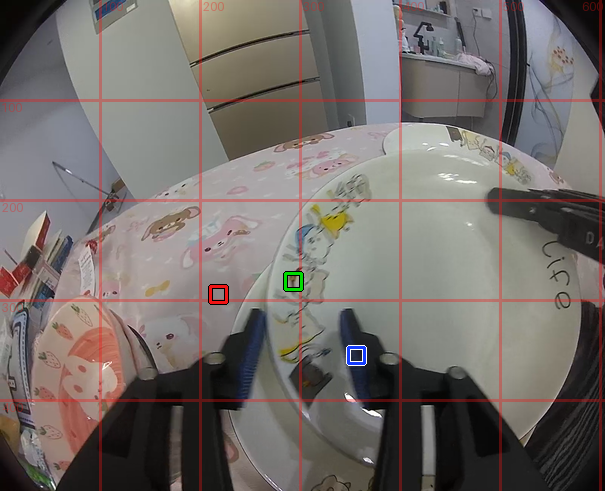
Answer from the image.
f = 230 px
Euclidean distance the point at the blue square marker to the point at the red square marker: 139 mm
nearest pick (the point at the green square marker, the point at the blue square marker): the point at the blue square marker
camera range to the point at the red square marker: 185 mm
